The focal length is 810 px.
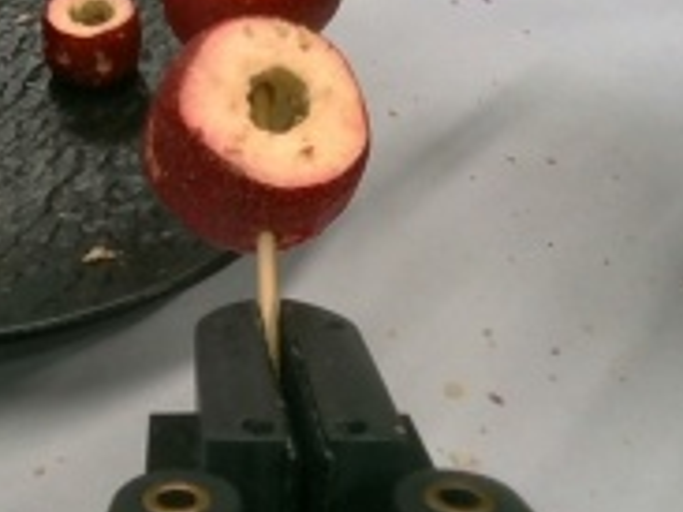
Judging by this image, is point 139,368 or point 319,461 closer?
point 319,461

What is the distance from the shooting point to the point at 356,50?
0.30 m

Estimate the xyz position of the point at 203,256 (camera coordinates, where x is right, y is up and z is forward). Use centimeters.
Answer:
(-3.0, 0.0, 17.4)

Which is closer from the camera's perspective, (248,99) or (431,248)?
(248,99)

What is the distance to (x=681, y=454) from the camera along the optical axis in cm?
19.4

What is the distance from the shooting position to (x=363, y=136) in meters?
0.09

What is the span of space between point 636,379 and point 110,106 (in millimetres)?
156

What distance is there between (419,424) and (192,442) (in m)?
0.11

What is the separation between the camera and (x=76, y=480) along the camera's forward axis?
0.501 feet

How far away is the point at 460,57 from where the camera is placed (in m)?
0.31

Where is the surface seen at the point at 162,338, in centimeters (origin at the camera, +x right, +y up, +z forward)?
(-4.2, -1.9, 18.5)

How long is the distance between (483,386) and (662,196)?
0.353 ft

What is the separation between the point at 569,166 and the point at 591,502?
0.12 metres

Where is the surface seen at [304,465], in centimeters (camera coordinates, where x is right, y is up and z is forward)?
(-0.4, -2.1, 8.1)

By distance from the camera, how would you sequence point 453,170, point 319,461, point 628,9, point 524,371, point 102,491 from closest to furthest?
point 319,461 < point 102,491 < point 524,371 < point 453,170 < point 628,9

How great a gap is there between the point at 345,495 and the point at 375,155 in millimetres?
189

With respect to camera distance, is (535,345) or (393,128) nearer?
(535,345)

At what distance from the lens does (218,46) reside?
0.296 ft

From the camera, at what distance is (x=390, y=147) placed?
0.855 feet

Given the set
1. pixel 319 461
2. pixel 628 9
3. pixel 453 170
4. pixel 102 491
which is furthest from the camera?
pixel 628 9

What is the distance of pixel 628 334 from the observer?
220 mm

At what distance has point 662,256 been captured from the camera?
0.25 m

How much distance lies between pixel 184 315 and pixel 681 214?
0.512ft
